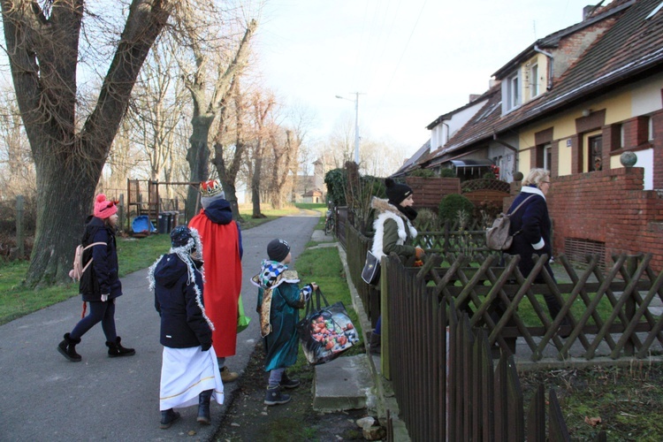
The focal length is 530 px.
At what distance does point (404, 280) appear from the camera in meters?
3.57

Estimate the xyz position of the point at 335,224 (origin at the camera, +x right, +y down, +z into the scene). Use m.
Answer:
(0.15, 0.15, 19.72)

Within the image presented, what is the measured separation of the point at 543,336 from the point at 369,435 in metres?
1.92

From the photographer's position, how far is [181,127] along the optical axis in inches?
1692

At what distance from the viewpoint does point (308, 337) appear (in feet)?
14.6

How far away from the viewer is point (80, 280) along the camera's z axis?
18.4ft

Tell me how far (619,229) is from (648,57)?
10.7 ft

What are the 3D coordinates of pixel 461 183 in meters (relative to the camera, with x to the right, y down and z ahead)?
(4.63, -1.33, 18.97)

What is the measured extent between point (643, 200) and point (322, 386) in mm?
6898

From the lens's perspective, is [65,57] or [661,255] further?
[65,57]

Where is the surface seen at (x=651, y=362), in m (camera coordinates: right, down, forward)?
(2.81, 1.24, 4.68)

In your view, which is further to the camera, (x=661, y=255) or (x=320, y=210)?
(x=320, y=210)

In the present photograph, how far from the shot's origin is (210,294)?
4.97 m

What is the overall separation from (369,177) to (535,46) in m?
7.29

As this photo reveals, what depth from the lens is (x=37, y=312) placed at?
8164mm

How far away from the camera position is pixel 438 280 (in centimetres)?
437

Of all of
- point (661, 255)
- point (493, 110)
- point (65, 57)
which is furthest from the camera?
point (493, 110)

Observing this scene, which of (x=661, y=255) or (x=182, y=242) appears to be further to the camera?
(x=661, y=255)

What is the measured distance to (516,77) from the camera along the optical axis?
59.4ft

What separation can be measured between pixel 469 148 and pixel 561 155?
7.61 m

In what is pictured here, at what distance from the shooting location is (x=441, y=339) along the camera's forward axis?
257 cm

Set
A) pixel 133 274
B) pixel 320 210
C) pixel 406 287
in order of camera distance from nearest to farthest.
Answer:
1. pixel 406 287
2. pixel 133 274
3. pixel 320 210

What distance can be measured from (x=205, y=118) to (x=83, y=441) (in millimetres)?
21057
